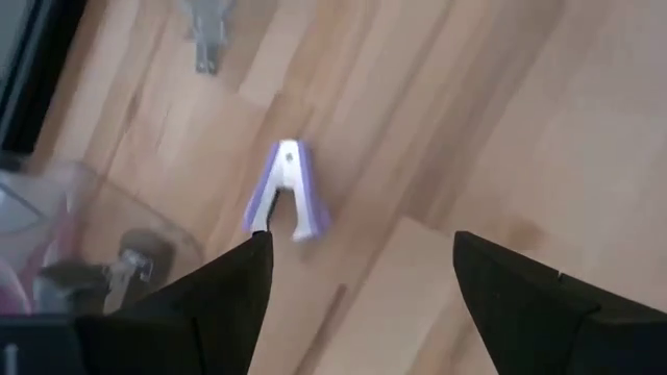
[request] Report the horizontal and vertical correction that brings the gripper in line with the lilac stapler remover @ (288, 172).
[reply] 3.7cm to the left, 0.2cm up
